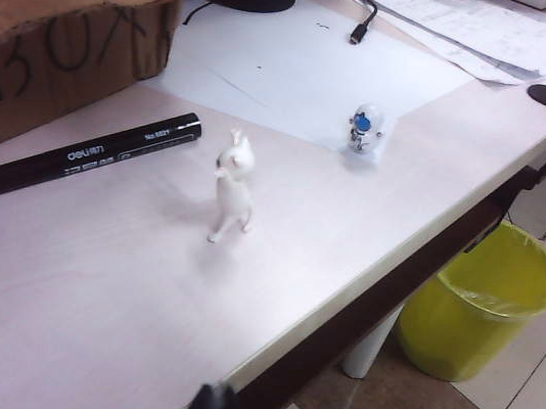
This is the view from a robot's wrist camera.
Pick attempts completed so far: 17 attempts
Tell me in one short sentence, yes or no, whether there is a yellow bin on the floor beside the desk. Yes, a yellow bin stands on the floor beside the desk.
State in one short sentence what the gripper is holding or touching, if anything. The gripper doesn't appear to be holding or touching anything.
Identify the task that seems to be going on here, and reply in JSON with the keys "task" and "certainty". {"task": "possibly picking up or moving small figurines on a desk", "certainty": "low"}
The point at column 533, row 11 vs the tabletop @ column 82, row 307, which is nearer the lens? the tabletop @ column 82, row 307
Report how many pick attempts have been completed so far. 17 attempts
